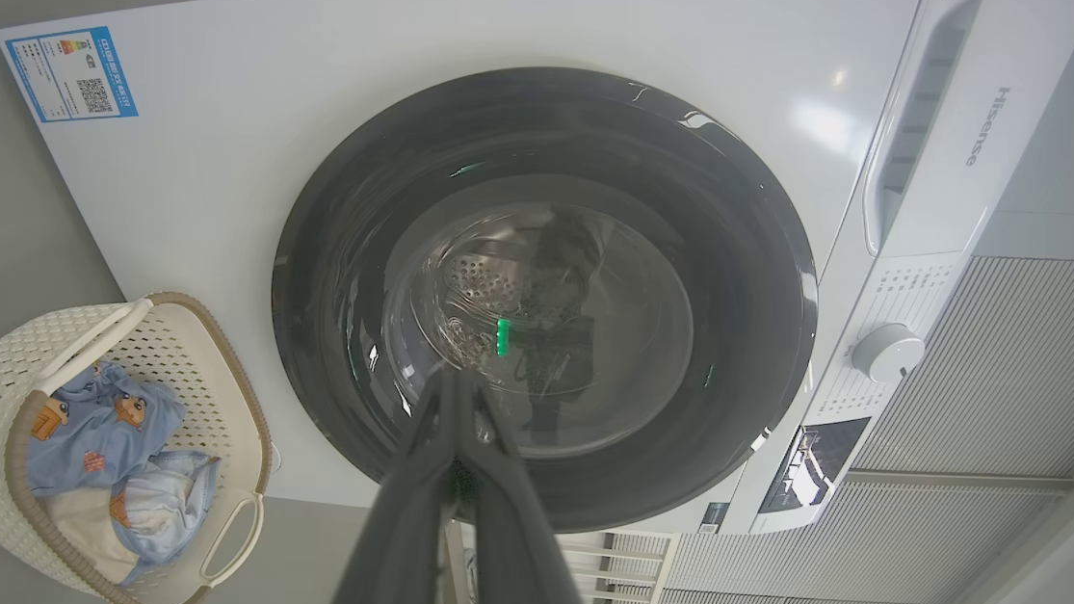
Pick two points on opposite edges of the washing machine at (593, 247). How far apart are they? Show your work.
Real span ≈ 77.0 cm
Endpoints: (99, 247), (970, 247)
Span in pixels = 970 − 99 = 871 px
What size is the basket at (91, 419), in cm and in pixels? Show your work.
Real span ≈ 30.3 cm
Endpoints: (12, 332), (232, 573)
Span in pixels = √((232 − 12)² + (573 − 332)²) = 326 px
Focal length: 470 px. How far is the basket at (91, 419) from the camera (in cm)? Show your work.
Depth = focal length × real span / span in pixels = 470 × 30.3 / 326 = 43.7 cm
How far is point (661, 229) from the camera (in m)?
0.373
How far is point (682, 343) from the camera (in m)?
0.433
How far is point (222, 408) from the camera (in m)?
0.540
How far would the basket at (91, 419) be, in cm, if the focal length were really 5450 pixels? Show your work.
Depth = focal length × real span / span in pixels = 5450 × 30.3 / 326 = 506.5 cm
